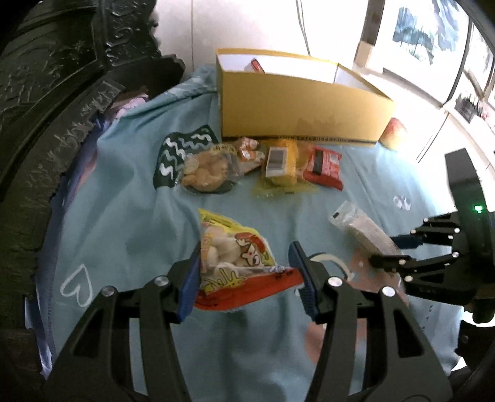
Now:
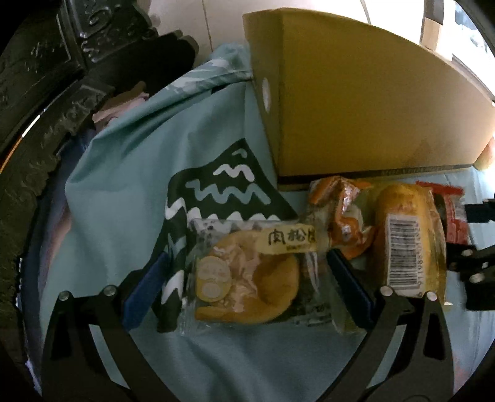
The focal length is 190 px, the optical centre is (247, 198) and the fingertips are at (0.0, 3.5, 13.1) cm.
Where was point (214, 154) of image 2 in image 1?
[191, 130]
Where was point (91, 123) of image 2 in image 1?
[109, 109]
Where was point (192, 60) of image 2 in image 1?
[181, 75]
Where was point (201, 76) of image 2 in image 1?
[186, 88]
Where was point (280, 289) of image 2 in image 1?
[219, 169]
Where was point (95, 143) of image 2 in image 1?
[121, 118]
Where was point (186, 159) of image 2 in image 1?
[178, 129]
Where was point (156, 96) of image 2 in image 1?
[159, 97]
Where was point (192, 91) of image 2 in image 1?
[180, 97]
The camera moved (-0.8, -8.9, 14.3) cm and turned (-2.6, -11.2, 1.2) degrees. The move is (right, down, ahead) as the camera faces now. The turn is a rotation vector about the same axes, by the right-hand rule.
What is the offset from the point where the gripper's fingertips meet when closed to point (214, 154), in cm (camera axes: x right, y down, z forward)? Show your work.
Same point in image 1: (191, 130)
Lens distortion: too large to triangulate
Depth by eye ≈ 15.0 cm
Right of the camera = (x - centre x) * depth / focal length = (214 - 247) * 15.0 / 190 = -2.6 cm
Down from the camera = (y - centre y) * depth / focal length = (154 - 198) * 15.0 / 190 = -3.5 cm
Offset = (right, down, depth) - fingertips = (-2.6, -3.5, 15.0) - (0.0, 3.5, 13.1) = (-2.6, -7.0, 1.9) cm
Between the fingers? no
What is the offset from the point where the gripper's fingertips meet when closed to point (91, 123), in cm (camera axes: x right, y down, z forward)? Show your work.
Same point in image 1: (109, 109)
Lens distortion: large, but it mostly cancels out here
Without the rotation = (109, 109) rotated by (2.6, 11.2, -1.2) degrees = (155, 111)
Shift in x = 155 - 91 = 64 px
Pixels from centre = 155 - 247 = -92 px
Depth = (focal length * move right - pixels from centre * move ahead) / shift = (190 * (-0.8) - (-92) * 14.3) / 64 = (-152 - (-1315.6)) / 64 = 1163.6 / 64 = 18.2 cm
Right of the camera ≈ -21.6 cm
Down from the camera ≈ -10.4 cm
Offset = (right, down, depth) - fingertips = (-21.6, -10.4, 18.2) - (0.0, 3.5, 13.1) = (-21.6, -13.9, 5.1) cm
Between the fingers? no
